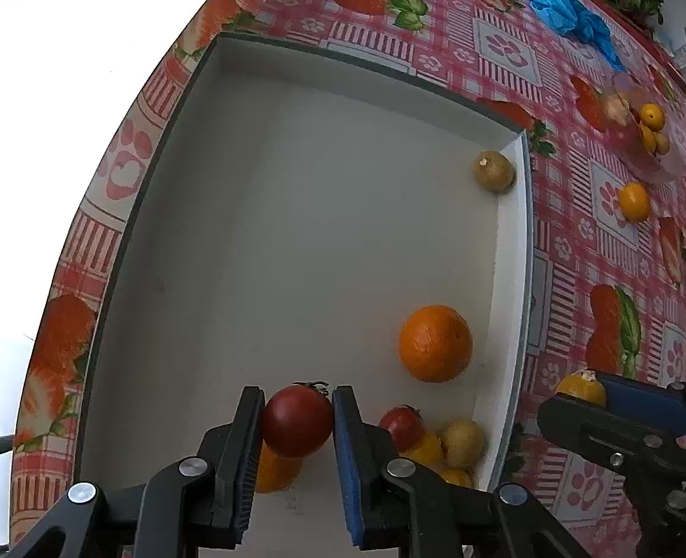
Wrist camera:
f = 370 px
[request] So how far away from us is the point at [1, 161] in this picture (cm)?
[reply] 69.6 cm
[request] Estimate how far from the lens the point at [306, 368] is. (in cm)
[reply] 19.4 cm
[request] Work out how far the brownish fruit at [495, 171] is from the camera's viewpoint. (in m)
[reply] 0.226 m
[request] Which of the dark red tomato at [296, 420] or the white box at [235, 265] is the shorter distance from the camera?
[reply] The dark red tomato
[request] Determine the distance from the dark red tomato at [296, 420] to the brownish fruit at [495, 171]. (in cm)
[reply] 20.2 cm
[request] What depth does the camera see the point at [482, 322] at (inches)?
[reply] 8.9 in
